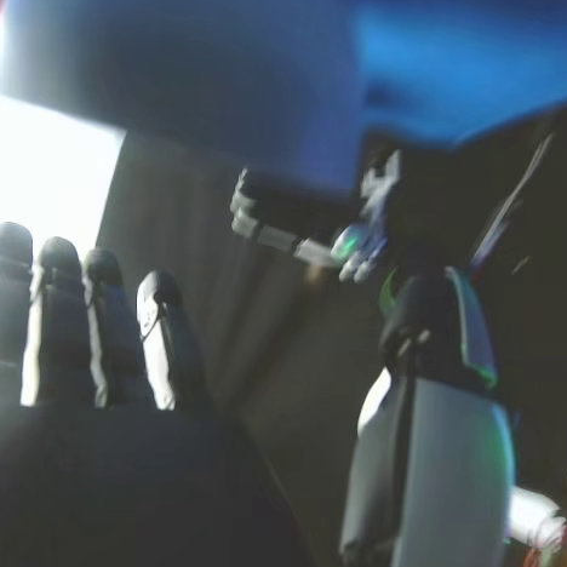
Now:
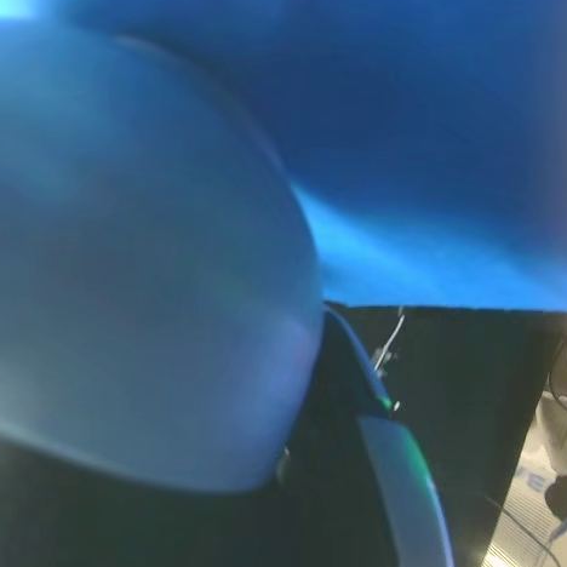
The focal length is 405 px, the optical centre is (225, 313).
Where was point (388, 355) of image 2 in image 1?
[512, 201]
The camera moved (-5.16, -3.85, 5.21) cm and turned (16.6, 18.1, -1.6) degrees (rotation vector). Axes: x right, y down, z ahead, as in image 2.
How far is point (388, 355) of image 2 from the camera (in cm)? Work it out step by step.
Same point in image 1: (512, 201)
Lens distortion: too large to triangulate
Estimated depth ≈ 71.0 cm
